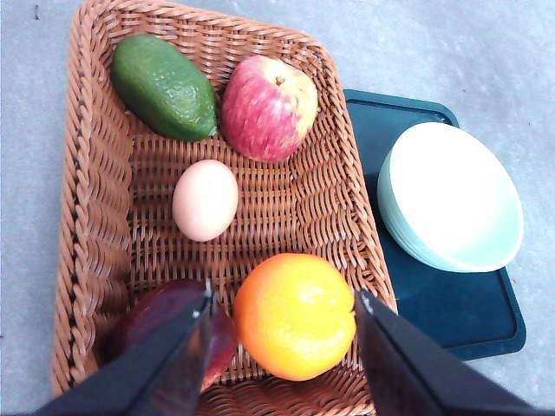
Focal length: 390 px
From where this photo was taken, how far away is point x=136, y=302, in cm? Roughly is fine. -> 25cm.
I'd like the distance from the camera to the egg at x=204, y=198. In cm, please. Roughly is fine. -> Close to 26cm.
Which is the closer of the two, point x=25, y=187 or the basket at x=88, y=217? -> It looks like the basket at x=88, y=217 is nearer.
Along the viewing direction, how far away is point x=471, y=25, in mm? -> Estimated at 573mm.
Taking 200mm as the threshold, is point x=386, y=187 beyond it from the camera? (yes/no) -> yes
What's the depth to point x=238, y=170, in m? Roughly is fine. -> Close to 0.32m.
